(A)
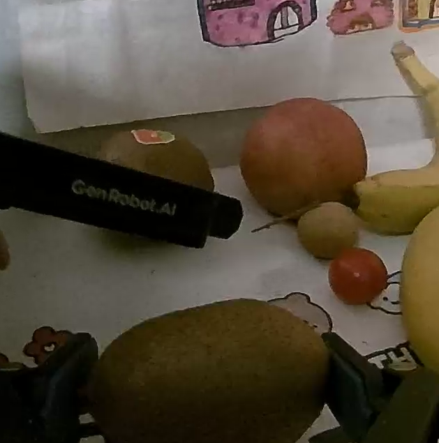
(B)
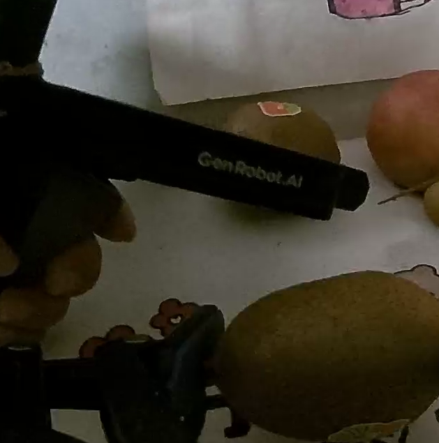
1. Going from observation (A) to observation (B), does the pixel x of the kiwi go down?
no
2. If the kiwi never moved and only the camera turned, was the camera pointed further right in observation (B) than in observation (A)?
no
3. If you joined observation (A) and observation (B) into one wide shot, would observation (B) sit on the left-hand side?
yes
